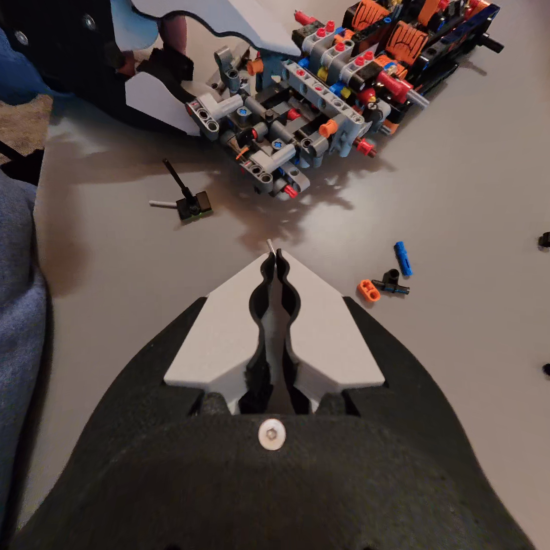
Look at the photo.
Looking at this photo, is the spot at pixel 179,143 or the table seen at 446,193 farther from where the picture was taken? the spot at pixel 179,143
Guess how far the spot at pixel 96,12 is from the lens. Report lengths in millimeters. 124 mm
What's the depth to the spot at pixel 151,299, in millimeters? 165 mm
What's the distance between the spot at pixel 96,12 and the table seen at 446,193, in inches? 9.5 in
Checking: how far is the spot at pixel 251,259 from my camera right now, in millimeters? 168 mm
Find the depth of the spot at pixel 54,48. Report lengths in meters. 0.134 m
